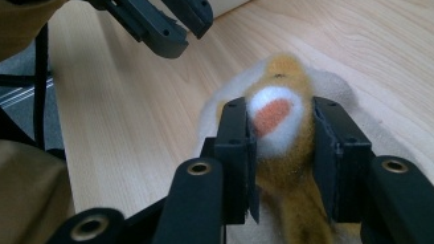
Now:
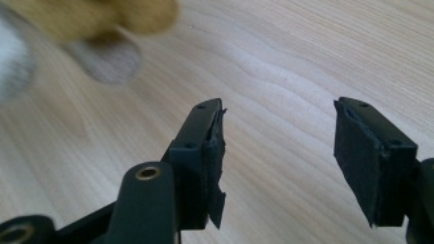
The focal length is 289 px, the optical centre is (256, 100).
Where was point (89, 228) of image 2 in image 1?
on the gripper
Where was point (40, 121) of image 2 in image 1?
hidden
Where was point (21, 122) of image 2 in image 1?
hidden
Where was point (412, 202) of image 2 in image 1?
on the gripper
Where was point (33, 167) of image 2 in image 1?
hidden
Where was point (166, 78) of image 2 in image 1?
hidden
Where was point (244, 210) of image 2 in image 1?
out of view
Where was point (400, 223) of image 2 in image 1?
on the gripper
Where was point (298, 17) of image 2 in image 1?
out of view
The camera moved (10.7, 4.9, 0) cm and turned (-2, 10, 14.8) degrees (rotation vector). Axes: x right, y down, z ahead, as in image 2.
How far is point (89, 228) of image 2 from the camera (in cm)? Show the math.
In image 1: it moves with the camera, so can't triangulate
Depth ≈ 6.2 cm
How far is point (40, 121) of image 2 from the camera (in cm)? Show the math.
In image 1: hidden, so can't triangulate
Depth ≈ 21.0 cm
